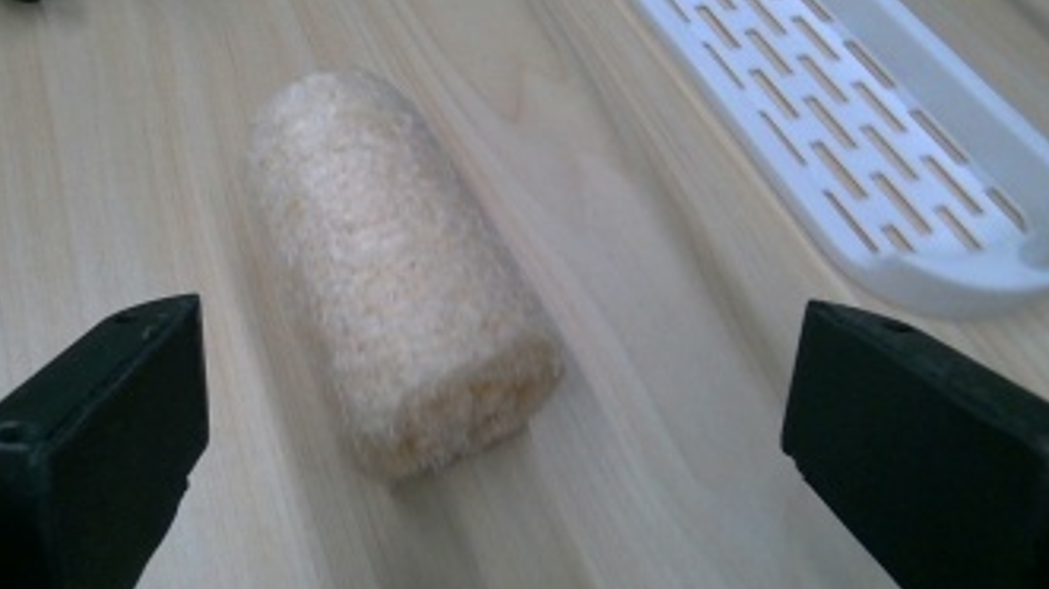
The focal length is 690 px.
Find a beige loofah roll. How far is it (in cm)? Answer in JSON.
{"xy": [419, 299], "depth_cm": 12.5}
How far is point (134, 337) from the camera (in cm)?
7.7
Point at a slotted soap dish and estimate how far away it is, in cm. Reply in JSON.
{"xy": [933, 194], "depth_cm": 19.3}
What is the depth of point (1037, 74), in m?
0.218
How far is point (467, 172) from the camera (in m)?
0.199
